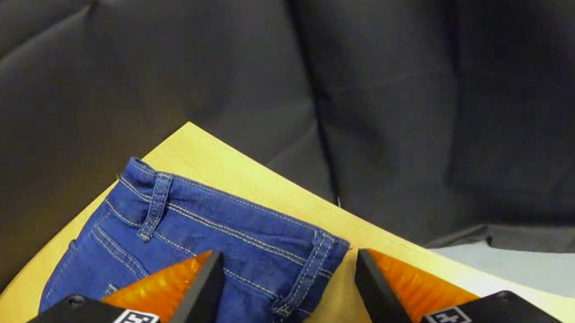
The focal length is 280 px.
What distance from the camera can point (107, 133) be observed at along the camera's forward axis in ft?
0.937

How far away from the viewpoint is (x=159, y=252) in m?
0.164

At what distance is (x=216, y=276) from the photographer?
5.06 inches

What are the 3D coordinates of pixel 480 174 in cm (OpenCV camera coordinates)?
(46.0, 4.5, 52.8)

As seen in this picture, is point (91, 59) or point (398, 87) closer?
point (91, 59)

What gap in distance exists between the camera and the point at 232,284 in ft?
0.453

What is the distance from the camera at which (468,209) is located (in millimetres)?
657

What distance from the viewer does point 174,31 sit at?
0.284 m

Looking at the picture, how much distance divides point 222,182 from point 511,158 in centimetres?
57.4

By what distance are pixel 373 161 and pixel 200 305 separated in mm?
534

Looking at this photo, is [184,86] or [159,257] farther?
[184,86]

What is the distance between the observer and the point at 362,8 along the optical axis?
333 millimetres

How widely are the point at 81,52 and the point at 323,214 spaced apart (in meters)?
0.318

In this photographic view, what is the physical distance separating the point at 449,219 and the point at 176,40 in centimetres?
86.8

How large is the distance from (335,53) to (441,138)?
0.294 meters

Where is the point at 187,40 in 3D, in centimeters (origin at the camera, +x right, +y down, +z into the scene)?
(-13.2, -17.9, 30.4)

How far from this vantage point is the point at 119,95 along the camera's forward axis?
27.5 cm

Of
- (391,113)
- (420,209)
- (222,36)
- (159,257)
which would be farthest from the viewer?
(420,209)

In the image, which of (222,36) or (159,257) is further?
(222,36)

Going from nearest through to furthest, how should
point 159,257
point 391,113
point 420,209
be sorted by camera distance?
point 159,257
point 391,113
point 420,209

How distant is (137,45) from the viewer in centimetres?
25.9

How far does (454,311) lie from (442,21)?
0.433 meters

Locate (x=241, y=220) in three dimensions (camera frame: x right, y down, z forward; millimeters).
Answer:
(-29, 43, 166)
